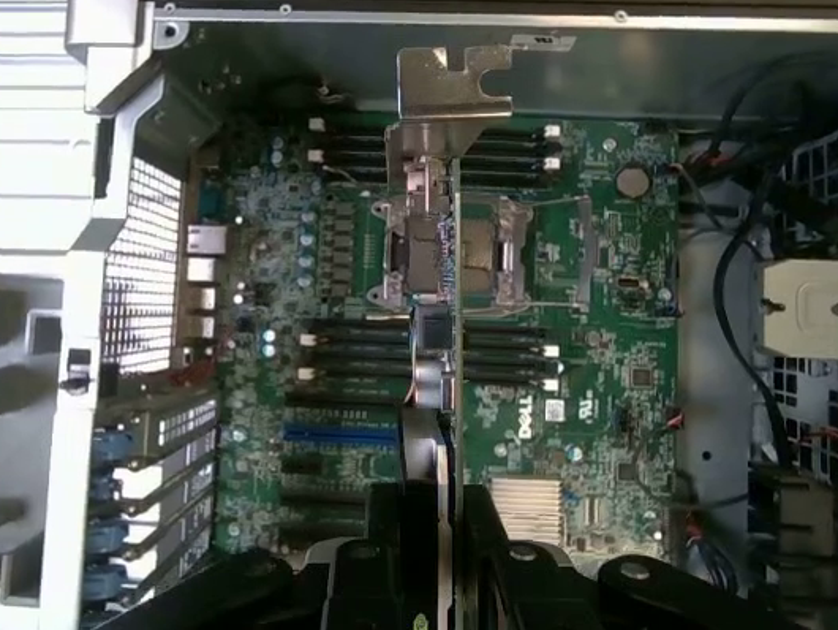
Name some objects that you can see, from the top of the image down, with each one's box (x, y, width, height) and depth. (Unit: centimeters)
green motherboard: [199, 112, 479, 461], 38.8 cm
black cable: [713, 173, 81, 296], 35.2 cm
black cable: [632, 426, 117, 87], 36.7 cm
silver heatsink: [490, 476, 74, 70], 37.3 cm
black cable: [689, 537, 51, 57], 35.7 cm

